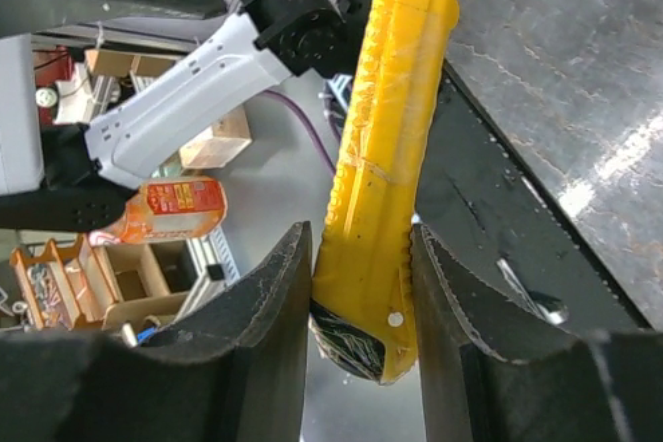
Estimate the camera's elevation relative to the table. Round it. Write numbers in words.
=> Thirty-nine centimetres
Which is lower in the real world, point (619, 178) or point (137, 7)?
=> Point (619, 178)
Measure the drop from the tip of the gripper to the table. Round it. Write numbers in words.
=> Twenty-nine centimetres
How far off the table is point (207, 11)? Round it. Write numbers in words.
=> Twenty-nine centimetres
